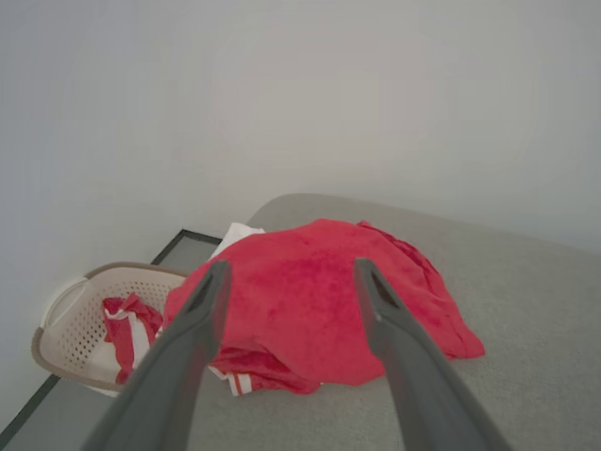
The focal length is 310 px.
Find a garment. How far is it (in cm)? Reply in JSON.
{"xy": [133, 318], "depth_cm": 66.9}
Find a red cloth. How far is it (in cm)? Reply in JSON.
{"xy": [294, 346], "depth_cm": 26.8}
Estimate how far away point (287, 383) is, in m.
0.272
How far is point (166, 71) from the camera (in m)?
0.634
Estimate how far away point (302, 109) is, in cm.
58.3
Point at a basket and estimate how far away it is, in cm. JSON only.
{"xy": [71, 351], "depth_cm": 59.9}
